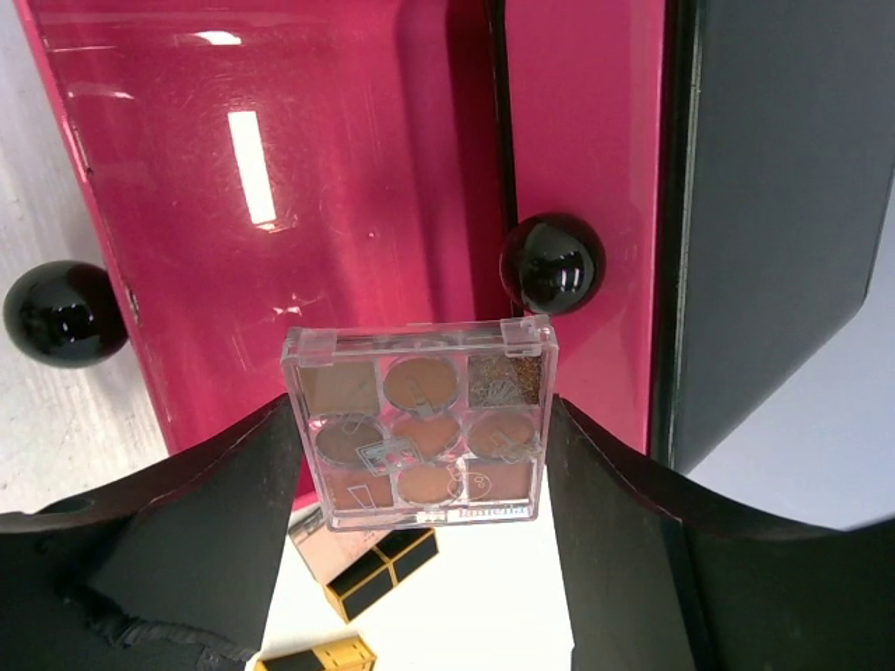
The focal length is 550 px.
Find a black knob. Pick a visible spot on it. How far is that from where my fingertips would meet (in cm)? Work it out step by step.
Where the fingertips would meet: at (424, 404), depth ≈ 14.9 cm
Black knob: at (63, 320), depth ≈ 14.3 cm
Forward = object depth - fingertip depth = 14.3 - 14.9 = -0.6 cm
Right of the fingertips ≈ -9.5 cm
Down from the fingertips ≈ -2.3 cm
Straight-line distance = √(forward² + right² + down²) = √((-0.6)² + (-9.5)² + (-2.3)²) = 9.8 cm
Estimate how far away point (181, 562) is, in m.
0.058
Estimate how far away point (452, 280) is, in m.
0.227
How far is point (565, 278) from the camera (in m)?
0.151
